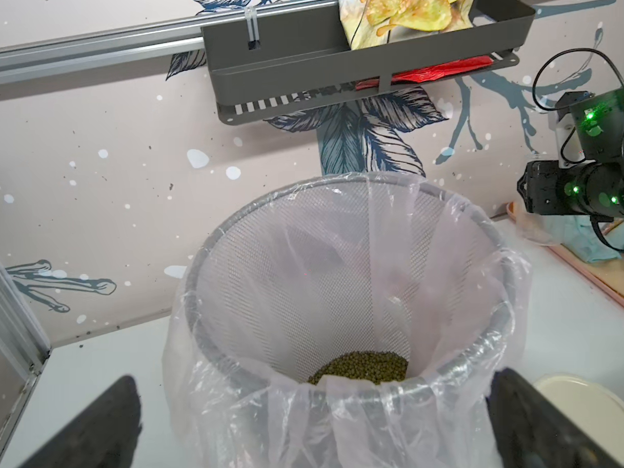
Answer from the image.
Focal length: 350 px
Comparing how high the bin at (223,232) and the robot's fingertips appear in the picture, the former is higher.
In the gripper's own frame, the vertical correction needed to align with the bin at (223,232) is 8.0 centimeters down.
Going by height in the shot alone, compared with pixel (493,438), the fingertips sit higher.
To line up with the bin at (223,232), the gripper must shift left.
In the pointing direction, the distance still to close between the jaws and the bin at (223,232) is 19.7 centimeters.
